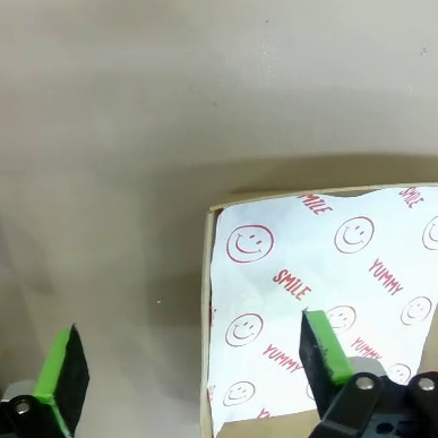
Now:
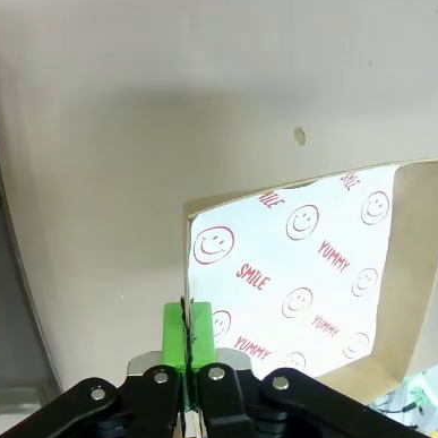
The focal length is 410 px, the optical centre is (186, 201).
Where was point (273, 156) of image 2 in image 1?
out of view
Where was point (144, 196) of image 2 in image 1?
[227, 48]
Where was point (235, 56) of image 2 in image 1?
out of view
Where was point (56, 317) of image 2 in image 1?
[16, 334]
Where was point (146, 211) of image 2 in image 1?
[231, 88]
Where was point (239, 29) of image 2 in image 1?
out of view
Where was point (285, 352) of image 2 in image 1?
out of view
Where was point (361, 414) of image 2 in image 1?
on the gripper
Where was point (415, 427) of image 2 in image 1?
out of view
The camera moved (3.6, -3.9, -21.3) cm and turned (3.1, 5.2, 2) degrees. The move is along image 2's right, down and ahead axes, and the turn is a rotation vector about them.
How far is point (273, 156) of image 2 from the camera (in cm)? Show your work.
Match in image 1: out of view, so can't triangulate
Depth by eye: about 34.9 cm
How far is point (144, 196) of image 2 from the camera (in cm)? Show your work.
Match in image 1: (227, 48)
Lens distortion: too large to triangulate
Depth by eye: about 34.5 cm
